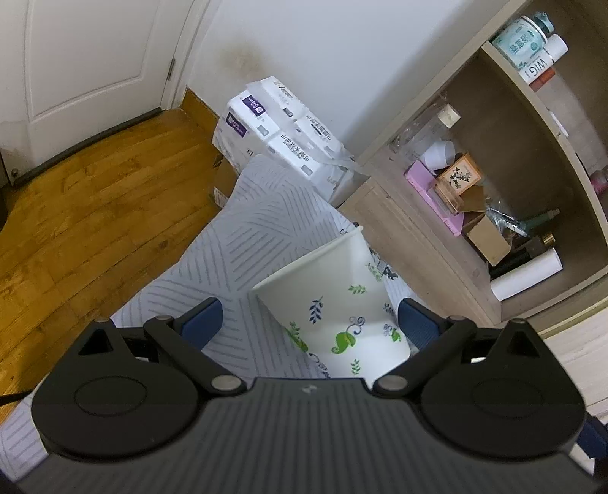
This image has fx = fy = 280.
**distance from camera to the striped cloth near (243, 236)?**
Roughly 0.185 meters.

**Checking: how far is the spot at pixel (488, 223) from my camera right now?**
Roughly 0.523 meters.

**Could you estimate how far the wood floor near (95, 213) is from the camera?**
Roughly 0.763 meters.

